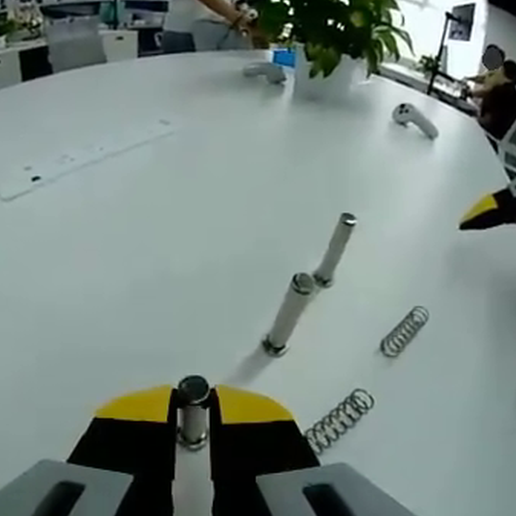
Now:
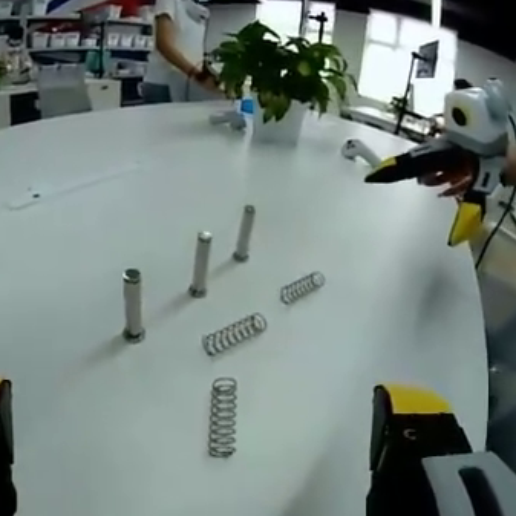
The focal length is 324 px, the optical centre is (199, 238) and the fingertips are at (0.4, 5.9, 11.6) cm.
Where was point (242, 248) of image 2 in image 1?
[329, 267]
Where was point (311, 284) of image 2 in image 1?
[413, 328]
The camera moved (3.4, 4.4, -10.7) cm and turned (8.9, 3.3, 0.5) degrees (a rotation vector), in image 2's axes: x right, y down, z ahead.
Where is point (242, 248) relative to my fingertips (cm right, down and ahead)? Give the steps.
Match in image 1: (329, 267)
Lens distortion: small
Corrected for the turn = (329, 267) rotated by (-8.9, -3.3, -0.5) degrees = (311, 317)
Shift in x = 311 - 242 = 69 px
Pixels from centre = 311 - 199 = 112 px
Depth = (focal length * move right - pixels from centre * move ahead) / shift = (324 * 3.4 - 112 * (-10.7)) / 69 = (1101.6 - (-1198.4)) / 69 = 2300 / 69 = 33.3 cm
Right of the camera = (x - centre x) * depth / focal length = (242 - 199) * 33.3 / 324 = 4.4 cm
Down from the camera = (y - centre y) * depth / focal length = (248 - 238) * 33.3 / 324 = 1.0 cm
Offset = (right, down, depth) - fingertips = (4.4, 1.0, 33.3) - (0.4, 5.9, 11.6) = (4.0, -4.9, 21.7) cm
Between the fingers? no
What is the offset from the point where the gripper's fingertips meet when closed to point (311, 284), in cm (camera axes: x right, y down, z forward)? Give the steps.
Match in image 1: (413, 328)
Lens distortion: too large to triangulate
Estimated depth ~ 29.3 cm
Right of the camera ~ 10.7 cm
Down from the camera ~ 4.4 cm
Offset = (right, down, depth) - fingertips = (10.7, 4.4, 29.3) - (0.4, 5.9, 11.6) = (10.3, -1.5, 17.7) cm
Between the fingers? no
